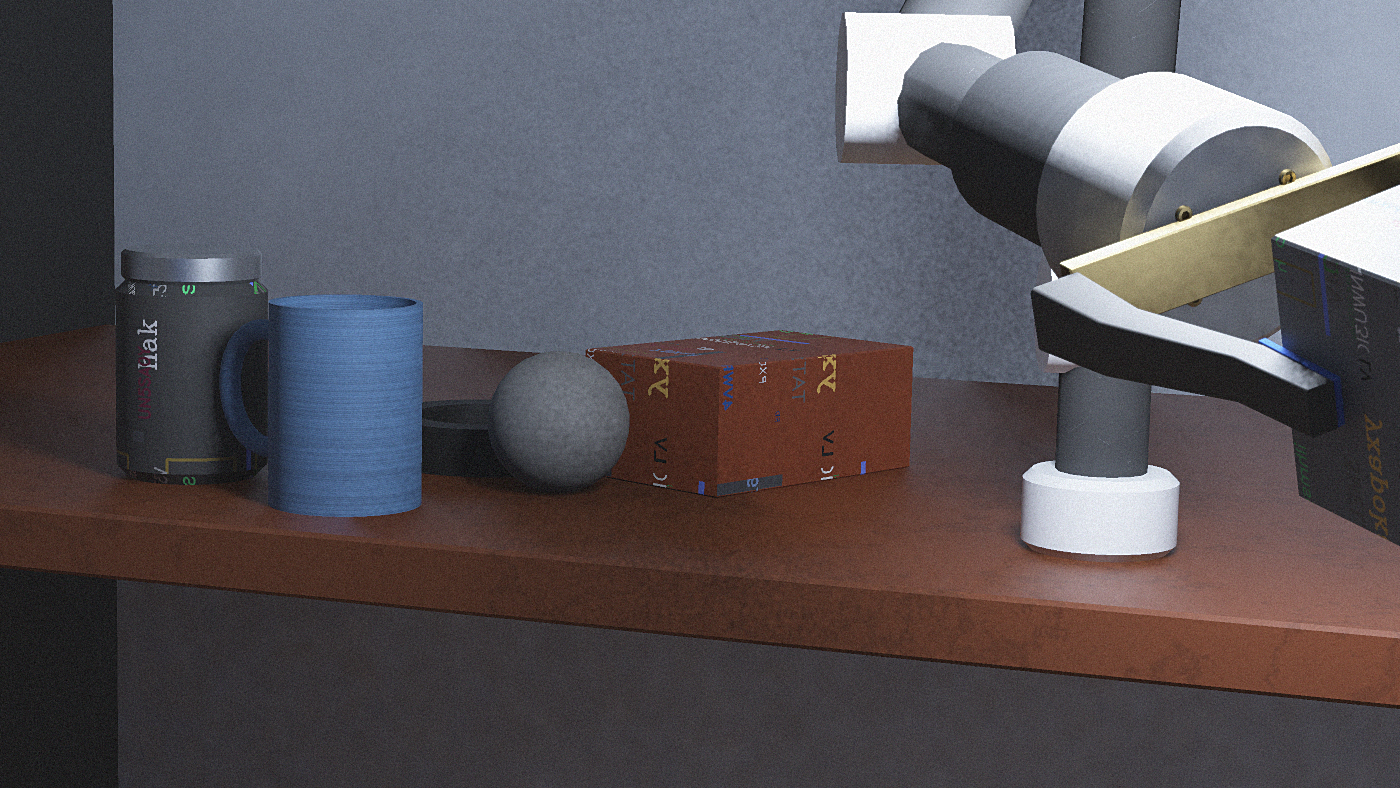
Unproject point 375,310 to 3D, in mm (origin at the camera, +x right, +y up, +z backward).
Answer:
(-146, 38, -1204)

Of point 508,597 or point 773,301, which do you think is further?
point 773,301

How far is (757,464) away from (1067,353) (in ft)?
1.943

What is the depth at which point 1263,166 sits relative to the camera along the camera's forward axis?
744 mm

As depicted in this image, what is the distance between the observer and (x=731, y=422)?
1284 mm

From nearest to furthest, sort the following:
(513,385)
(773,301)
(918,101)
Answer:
(918,101)
(513,385)
(773,301)

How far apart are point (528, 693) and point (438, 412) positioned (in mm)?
539

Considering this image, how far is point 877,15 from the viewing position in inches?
35.65

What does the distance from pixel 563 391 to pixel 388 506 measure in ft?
0.329

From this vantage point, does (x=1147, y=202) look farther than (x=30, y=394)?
No

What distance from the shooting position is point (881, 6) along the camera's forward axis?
5.764 ft

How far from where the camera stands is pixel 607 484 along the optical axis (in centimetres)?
131.5

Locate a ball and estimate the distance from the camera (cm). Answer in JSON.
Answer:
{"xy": [558, 422], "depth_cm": 125.1}

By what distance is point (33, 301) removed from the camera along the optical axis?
1866mm

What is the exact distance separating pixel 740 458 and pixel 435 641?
681 millimetres

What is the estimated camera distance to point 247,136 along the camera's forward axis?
6.312ft

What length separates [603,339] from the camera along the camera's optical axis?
6.071ft

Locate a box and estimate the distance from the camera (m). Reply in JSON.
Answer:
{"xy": [760, 410], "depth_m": 1.298}

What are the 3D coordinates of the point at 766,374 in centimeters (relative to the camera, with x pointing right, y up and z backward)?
(3.2, 0.9, -129.8)
